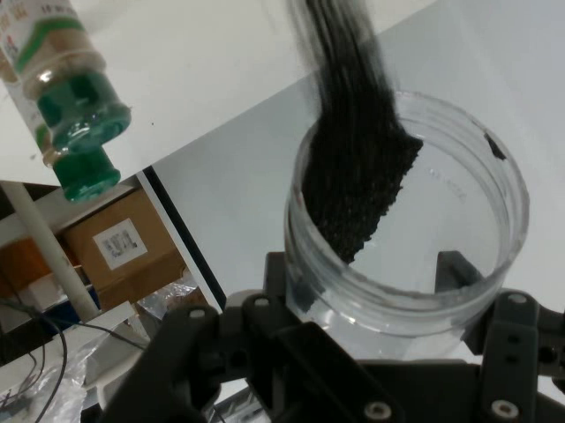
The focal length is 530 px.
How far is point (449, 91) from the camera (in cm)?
105.9
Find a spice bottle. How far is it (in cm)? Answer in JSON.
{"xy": [49, 52], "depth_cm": 22.5}
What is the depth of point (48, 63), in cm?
22.5
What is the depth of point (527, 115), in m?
1.033
